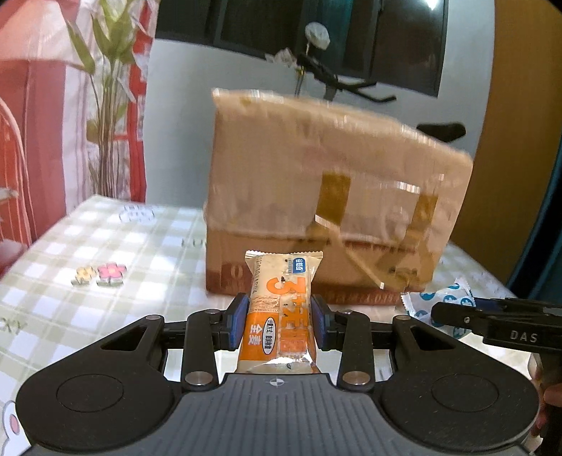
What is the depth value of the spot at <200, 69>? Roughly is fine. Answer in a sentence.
The distance from the camera to the spot at <200, 69> is 107 centimetres.

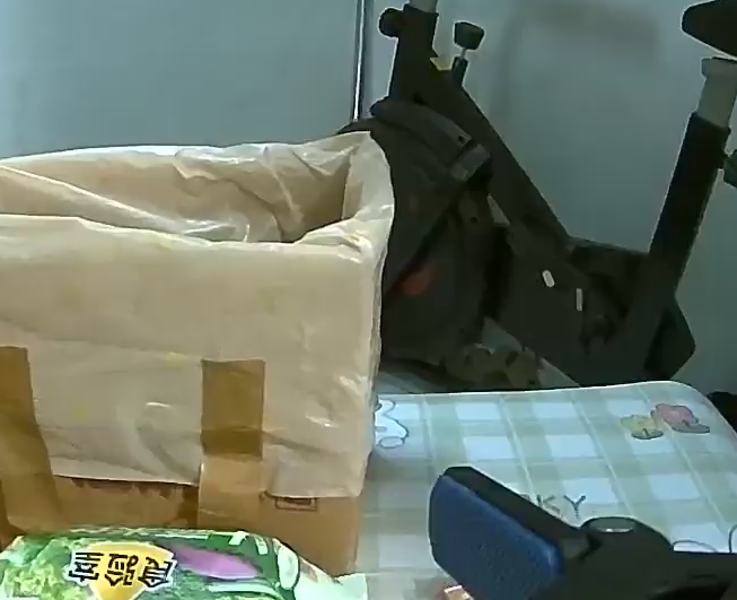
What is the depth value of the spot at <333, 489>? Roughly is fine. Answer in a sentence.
The distance from the camera to the spot at <333, 489> is 39 centimetres.

